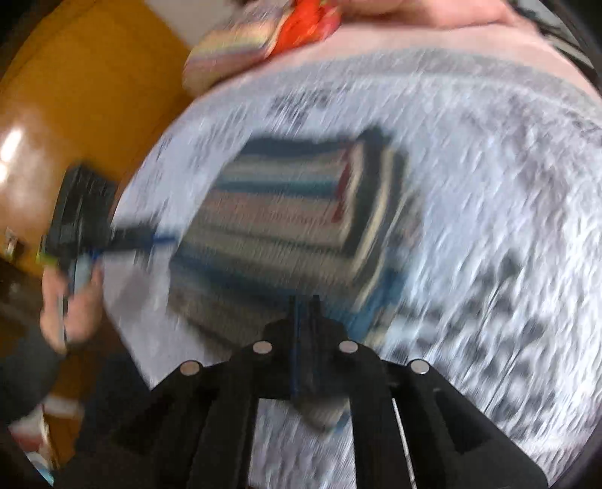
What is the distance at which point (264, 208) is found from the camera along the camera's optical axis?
8.60 inches

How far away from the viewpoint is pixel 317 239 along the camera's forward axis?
0.18 metres

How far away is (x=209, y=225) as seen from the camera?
248 mm

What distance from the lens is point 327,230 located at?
0.594ft

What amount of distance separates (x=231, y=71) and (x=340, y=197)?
0.83m

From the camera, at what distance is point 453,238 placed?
182mm

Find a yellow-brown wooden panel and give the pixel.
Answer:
(85, 94)

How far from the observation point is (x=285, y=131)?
14.57 inches

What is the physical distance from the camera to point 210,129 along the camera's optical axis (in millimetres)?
556

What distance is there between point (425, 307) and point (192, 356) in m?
0.28

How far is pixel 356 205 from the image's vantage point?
0.589 feet

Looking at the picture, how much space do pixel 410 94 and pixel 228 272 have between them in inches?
14.41

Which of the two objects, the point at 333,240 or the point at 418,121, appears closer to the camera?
the point at 333,240

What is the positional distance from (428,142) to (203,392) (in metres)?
0.31

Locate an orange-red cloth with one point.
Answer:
(309, 18)

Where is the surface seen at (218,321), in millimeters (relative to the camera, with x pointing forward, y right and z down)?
(189, -75, 66)

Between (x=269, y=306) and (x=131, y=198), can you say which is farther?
(x=131, y=198)

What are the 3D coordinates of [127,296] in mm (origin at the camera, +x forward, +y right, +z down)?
(415, -405, 114)

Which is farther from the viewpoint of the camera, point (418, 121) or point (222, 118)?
point (222, 118)
